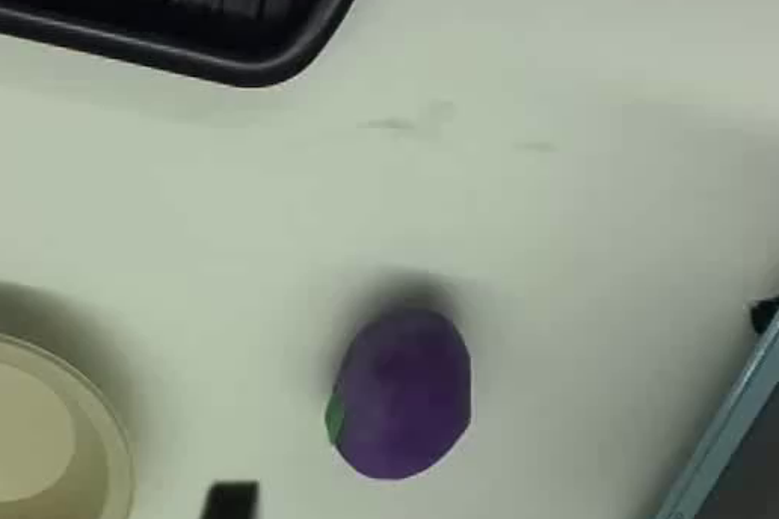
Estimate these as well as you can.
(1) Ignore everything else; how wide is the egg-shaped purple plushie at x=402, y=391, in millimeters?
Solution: 65 millimeters
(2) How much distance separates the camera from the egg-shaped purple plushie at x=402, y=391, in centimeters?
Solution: 51.3 centimeters
